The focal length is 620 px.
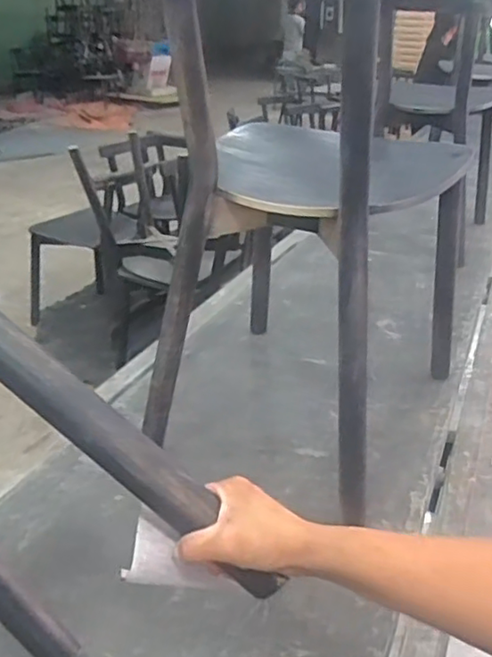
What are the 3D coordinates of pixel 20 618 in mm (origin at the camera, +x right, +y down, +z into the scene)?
(-241, 309, 707)

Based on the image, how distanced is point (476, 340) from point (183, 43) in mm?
988

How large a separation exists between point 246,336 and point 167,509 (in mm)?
953

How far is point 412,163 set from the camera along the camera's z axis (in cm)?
100.5

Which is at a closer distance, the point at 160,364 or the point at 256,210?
the point at 256,210

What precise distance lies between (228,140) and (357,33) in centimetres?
31.6

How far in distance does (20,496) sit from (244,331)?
63.5cm

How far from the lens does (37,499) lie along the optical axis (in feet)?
3.193

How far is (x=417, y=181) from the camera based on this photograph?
977 mm

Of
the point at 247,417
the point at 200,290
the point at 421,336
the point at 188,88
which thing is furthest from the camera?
the point at 200,290

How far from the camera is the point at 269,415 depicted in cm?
116.0

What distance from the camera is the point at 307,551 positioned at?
1.543 ft

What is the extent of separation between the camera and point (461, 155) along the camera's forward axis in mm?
978

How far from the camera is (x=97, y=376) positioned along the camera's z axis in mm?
2763

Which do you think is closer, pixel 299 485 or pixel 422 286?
pixel 299 485

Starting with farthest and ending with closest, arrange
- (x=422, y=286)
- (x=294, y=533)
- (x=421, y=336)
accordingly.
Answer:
(x=422, y=286)
(x=421, y=336)
(x=294, y=533)

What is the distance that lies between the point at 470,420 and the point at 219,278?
1.339 meters

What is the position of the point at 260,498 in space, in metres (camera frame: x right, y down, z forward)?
(0.013, 0.135, 0.506)

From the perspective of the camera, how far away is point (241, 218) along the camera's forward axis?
2.971ft

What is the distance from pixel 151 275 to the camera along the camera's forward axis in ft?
8.032

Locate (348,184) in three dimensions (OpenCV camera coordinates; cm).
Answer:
(12.7, -17.9, 74.8)

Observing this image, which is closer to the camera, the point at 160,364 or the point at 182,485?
the point at 182,485

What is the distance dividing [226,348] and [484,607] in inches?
39.85
